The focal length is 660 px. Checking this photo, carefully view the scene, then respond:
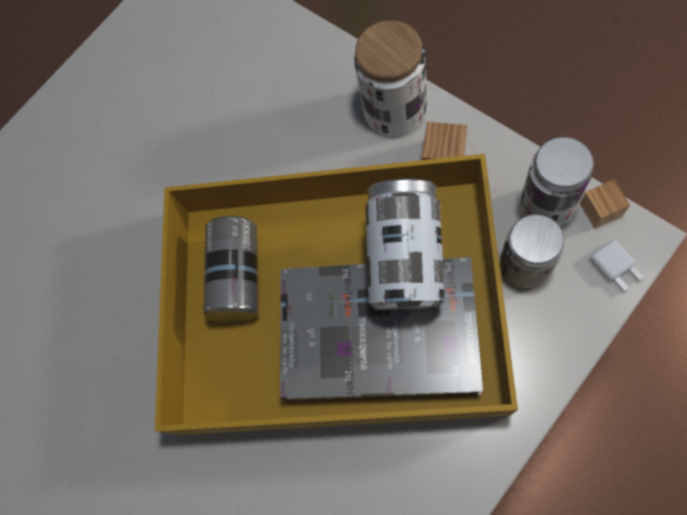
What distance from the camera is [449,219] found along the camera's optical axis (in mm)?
852

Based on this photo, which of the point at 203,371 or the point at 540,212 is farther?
the point at 203,371

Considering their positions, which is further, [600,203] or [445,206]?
[445,206]

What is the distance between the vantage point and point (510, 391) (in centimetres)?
70.7

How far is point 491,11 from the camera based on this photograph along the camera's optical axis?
178.3cm

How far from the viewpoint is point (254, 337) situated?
838mm

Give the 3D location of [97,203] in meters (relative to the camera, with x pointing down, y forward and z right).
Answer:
(-0.075, 0.932, -0.346)

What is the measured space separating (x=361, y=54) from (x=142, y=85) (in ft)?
1.243

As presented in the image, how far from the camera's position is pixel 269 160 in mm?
916

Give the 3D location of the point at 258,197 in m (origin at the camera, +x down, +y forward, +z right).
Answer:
(-0.078, 0.870, -0.112)

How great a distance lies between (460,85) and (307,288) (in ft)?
3.584

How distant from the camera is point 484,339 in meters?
0.799

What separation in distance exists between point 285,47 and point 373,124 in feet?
0.652

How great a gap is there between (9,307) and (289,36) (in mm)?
548

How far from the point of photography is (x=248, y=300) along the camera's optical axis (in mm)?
800

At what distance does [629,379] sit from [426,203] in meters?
0.954

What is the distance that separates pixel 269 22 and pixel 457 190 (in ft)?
1.275

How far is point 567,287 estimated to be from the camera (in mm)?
808

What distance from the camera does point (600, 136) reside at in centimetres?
163.2

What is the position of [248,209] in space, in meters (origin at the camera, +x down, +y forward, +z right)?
(-0.064, 0.894, -0.127)
